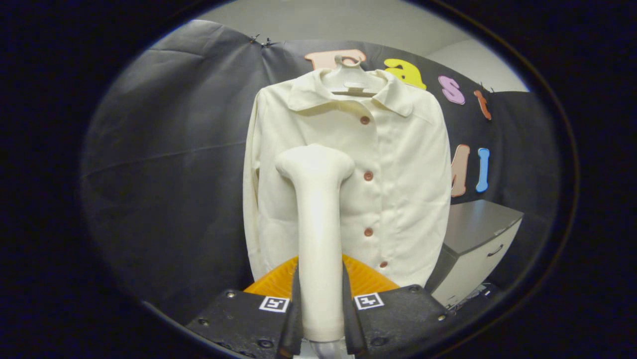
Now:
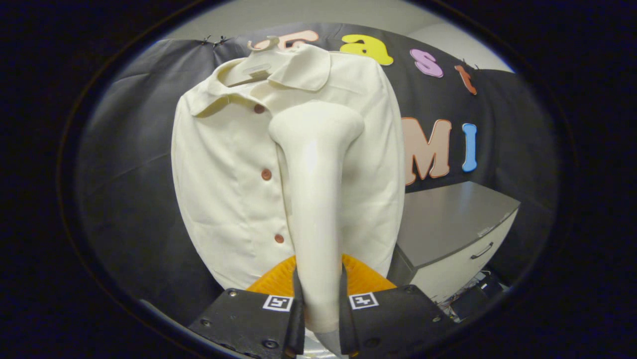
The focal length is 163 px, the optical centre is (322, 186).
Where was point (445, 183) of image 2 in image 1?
[461, 201]
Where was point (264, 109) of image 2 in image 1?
[369, 122]
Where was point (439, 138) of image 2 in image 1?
[459, 162]
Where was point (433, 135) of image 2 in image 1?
[455, 158]
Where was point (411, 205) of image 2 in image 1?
hidden
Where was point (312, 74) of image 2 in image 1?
[402, 102]
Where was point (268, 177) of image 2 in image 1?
[370, 178]
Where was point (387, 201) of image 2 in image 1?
[445, 202]
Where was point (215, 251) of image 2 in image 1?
[287, 248]
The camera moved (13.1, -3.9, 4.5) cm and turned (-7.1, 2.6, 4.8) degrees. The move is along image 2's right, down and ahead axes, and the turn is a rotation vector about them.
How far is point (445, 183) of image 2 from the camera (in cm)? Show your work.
In image 1: (461, 201)
Lens distortion: too large to triangulate
Depth by eye: about 63.0 cm
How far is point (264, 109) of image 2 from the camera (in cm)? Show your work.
In image 1: (369, 122)
Lens distortion: too large to triangulate
Depth by eye: about 17.9 cm
